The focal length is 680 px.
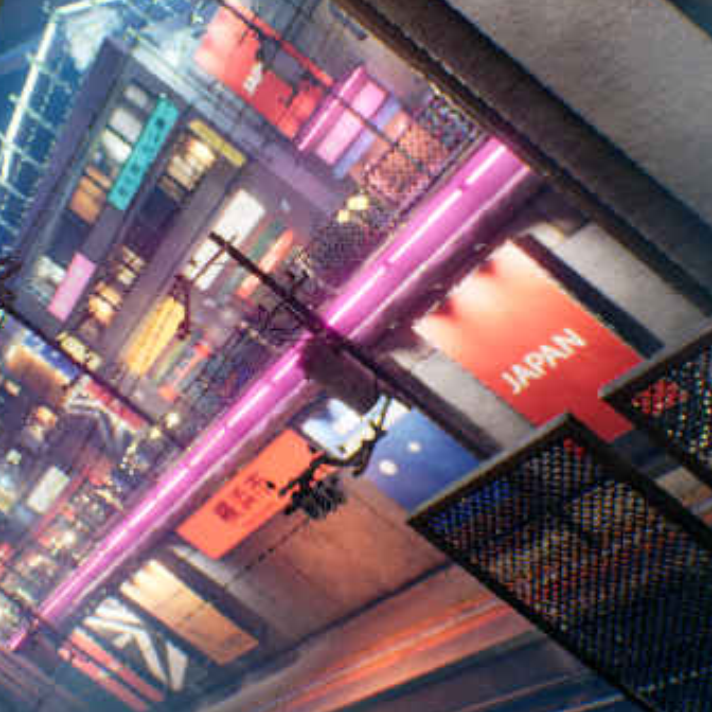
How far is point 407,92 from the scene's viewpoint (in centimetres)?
2413

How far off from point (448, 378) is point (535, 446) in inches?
467

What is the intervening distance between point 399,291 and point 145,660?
19.2 m

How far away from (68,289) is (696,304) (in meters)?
28.6

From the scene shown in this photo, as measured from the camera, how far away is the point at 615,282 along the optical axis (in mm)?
12861

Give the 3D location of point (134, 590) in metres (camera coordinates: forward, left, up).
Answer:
(22.98, 7.52, -7.76)

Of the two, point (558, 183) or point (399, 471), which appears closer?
point (558, 183)

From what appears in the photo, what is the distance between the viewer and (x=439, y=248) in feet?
44.2

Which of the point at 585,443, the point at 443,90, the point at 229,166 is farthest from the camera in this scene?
the point at 229,166

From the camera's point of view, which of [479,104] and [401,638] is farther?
[401,638]

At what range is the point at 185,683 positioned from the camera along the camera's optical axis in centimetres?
2566

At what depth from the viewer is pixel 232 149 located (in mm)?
25165

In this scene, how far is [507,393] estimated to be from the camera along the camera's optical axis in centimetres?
1412

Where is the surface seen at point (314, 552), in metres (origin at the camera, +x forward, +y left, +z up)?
(20.05, 1.28, -5.53)

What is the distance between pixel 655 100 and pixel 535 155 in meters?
1.88

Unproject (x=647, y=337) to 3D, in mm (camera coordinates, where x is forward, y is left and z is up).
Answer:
(13372, -5412, 417)

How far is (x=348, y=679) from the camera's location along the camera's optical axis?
19.3 meters

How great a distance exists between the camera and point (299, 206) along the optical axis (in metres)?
26.0

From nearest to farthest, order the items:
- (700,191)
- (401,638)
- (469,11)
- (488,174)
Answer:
1. (469,11)
2. (700,191)
3. (488,174)
4. (401,638)

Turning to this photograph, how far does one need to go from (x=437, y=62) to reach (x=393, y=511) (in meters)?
11.7

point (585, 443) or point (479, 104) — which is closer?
point (585, 443)

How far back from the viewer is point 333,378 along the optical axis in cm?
1256

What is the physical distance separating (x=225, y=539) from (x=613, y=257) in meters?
13.9
